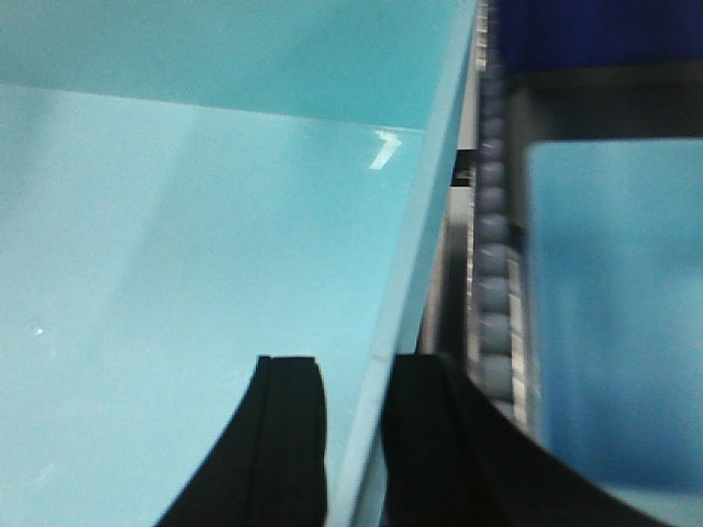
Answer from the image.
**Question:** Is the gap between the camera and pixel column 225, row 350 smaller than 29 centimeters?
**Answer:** Yes

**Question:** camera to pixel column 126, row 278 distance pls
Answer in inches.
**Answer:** About 8.9 inches

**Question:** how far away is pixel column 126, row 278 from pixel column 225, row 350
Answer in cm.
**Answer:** About 5.3 centimeters

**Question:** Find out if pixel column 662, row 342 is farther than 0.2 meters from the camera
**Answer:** Yes

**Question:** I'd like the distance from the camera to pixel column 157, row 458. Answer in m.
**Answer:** About 0.206 meters

